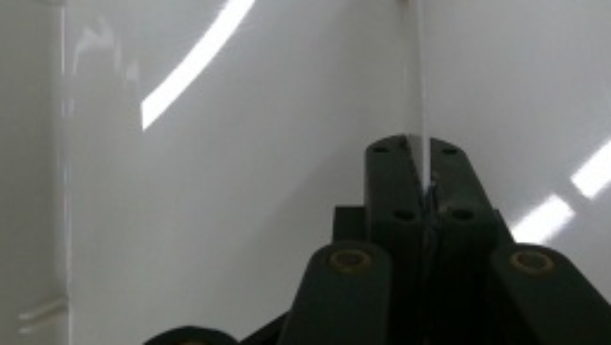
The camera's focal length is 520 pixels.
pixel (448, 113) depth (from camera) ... 165 millimeters
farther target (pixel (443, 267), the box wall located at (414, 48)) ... the box wall located at (414, 48)
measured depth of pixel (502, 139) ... 162 millimeters
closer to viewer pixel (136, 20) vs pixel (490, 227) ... pixel (490, 227)
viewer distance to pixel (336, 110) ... 174 millimeters
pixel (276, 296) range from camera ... 183 millimeters
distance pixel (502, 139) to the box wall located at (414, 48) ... 41 millimeters
